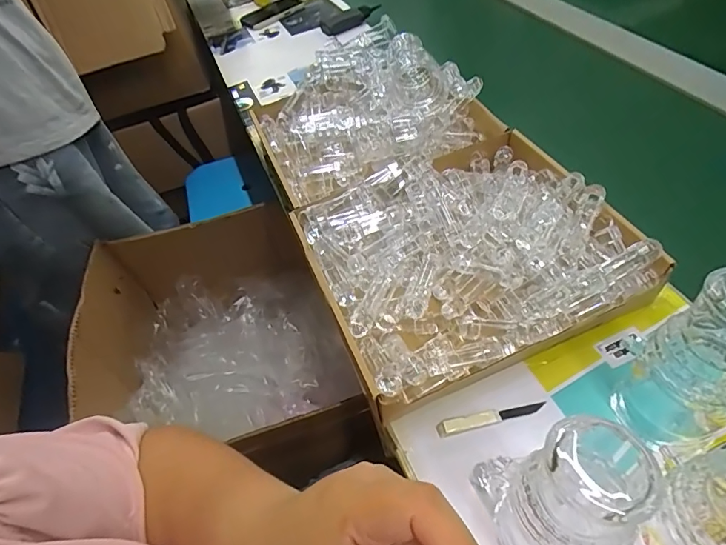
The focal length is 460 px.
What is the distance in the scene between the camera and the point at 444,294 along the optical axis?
1.648 feet

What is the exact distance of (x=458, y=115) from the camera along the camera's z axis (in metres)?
0.664

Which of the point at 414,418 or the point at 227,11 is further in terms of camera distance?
the point at 227,11

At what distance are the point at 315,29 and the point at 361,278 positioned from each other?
2.602 feet

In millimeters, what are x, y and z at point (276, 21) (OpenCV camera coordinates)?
(-205, -598, 1095)

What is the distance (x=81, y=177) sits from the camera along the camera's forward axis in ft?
2.360

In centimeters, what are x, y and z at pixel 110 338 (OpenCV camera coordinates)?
(-43.1, 11.2, 78.6)

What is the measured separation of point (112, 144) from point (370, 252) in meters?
0.658

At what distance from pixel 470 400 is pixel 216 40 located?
103.4cm

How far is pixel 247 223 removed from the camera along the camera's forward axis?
0.856 metres

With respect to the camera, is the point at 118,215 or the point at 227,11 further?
the point at 227,11

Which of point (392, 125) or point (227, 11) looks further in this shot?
point (227, 11)

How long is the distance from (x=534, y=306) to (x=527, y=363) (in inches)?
2.38

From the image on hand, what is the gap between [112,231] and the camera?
2.680 ft

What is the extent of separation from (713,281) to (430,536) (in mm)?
250

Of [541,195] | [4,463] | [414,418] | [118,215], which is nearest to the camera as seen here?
[4,463]

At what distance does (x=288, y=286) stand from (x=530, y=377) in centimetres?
68.4

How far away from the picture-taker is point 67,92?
74.4cm

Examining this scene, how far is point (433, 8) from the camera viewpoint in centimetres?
131.5

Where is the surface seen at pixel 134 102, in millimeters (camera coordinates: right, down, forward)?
(-536, -399, 1081)

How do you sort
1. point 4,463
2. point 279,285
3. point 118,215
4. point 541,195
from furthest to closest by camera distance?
point 279,285 > point 118,215 > point 541,195 > point 4,463

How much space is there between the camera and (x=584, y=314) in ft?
1.407

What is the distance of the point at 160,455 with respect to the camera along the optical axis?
1.089 feet
